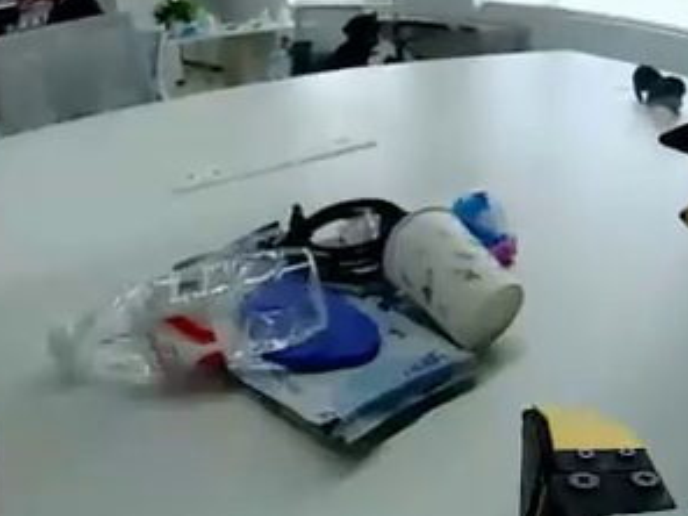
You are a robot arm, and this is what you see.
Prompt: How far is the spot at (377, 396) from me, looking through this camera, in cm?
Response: About 24.4 cm from the camera.

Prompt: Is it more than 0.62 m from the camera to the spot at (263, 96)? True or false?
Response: True

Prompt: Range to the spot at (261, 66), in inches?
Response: Maybe 136.3 in.

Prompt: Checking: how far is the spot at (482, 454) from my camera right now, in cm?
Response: Around 24.1 cm.

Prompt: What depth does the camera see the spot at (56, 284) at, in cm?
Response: Its depth is about 37.4 cm.

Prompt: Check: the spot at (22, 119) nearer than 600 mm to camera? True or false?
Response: False

